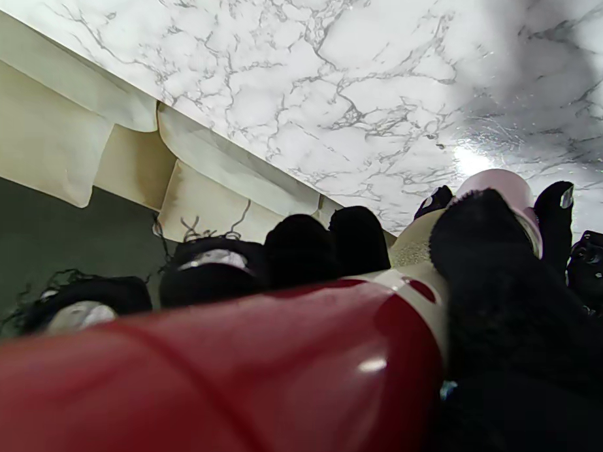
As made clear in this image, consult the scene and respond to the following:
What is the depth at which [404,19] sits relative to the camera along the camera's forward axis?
284 mm

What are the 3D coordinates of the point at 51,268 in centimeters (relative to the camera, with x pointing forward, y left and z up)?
(50.9, 37.0, -6.3)

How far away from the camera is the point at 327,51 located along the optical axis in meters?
0.336

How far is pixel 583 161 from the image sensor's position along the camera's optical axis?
0.417 m

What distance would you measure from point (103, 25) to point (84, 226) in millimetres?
310

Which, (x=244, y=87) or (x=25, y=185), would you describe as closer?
(x=244, y=87)

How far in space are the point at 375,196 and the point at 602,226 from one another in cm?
35.2

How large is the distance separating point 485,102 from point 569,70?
0.070 meters

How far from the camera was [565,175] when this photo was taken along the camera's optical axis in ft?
1.501

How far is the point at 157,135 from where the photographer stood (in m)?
0.639

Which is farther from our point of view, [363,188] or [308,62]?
[363,188]

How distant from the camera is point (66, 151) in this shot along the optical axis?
519 mm

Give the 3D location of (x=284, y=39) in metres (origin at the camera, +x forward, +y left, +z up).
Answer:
(0.332, 0.016, 0.173)

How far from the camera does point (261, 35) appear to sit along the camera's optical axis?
0.332 metres

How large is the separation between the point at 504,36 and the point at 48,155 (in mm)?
570

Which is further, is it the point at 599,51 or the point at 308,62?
the point at 308,62

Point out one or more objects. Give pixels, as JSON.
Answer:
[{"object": "cup brush", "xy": [415, 243]}]

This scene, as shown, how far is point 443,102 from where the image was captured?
1.213 ft
